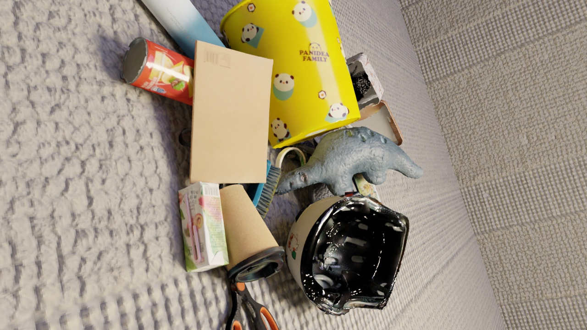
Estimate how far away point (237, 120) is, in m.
0.659
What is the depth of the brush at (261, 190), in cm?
74.6
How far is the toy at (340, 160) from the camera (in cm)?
88.3
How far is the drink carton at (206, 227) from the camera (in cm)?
60.9
